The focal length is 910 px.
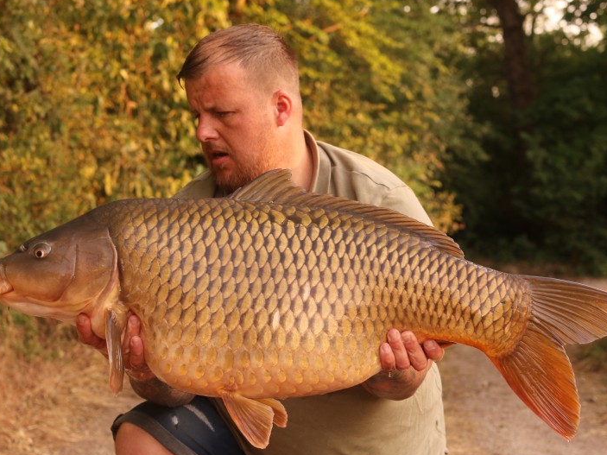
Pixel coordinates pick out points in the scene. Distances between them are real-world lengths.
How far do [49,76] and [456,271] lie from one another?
3436mm

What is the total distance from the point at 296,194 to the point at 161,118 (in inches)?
145

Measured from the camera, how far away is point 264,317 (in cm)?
149

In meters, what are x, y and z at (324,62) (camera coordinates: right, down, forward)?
(0.19, -1.54, 8.46)

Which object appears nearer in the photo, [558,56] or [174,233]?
[174,233]

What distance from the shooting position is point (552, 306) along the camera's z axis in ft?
5.16

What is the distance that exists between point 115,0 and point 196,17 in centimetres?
55

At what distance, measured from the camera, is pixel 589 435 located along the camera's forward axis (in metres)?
4.34

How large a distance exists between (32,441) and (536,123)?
35.1 feet

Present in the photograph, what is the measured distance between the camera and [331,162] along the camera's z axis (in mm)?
2104

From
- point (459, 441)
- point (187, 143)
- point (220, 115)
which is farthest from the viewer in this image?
point (187, 143)

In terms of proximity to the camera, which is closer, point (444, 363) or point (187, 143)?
point (187, 143)

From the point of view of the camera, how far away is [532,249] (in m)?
12.9

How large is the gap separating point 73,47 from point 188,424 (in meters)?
3.24

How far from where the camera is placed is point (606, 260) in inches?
473

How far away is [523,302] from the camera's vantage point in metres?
1.58

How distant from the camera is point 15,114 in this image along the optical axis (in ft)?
14.8

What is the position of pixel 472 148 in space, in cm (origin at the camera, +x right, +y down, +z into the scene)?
(231, -109, 1239)

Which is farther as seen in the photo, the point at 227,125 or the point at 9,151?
the point at 9,151

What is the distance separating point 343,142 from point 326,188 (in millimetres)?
5523

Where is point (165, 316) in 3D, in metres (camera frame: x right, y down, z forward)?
(-0.23, 0.15, 1.50)

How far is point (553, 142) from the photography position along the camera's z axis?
13.0m

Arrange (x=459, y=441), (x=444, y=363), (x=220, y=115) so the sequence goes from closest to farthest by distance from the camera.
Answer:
1. (x=220, y=115)
2. (x=459, y=441)
3. (x=444, y=363)
